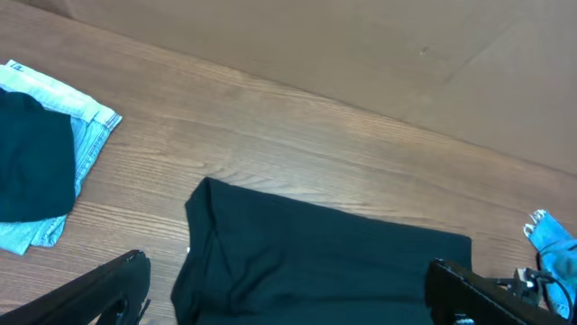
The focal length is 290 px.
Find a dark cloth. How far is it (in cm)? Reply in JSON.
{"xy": [37, 139], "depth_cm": 44.2}
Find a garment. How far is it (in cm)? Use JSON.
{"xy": [552, 239], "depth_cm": 75.5}
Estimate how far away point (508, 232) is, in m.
0.748
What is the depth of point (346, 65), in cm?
65.1
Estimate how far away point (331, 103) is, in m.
0.749
